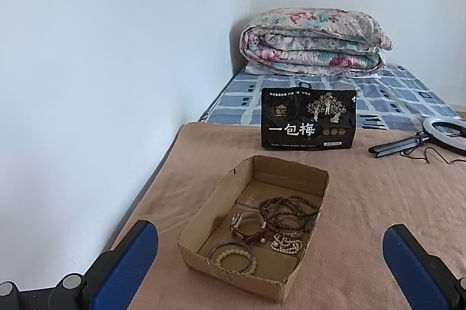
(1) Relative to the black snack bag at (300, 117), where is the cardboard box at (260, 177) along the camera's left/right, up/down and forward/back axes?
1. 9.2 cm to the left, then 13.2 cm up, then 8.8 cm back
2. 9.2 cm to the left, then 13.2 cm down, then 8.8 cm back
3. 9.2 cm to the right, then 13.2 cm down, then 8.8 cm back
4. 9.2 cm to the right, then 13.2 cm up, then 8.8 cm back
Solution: 2.
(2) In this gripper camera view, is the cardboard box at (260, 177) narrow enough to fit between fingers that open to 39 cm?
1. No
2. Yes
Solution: 2.
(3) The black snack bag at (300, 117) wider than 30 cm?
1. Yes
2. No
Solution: 2.
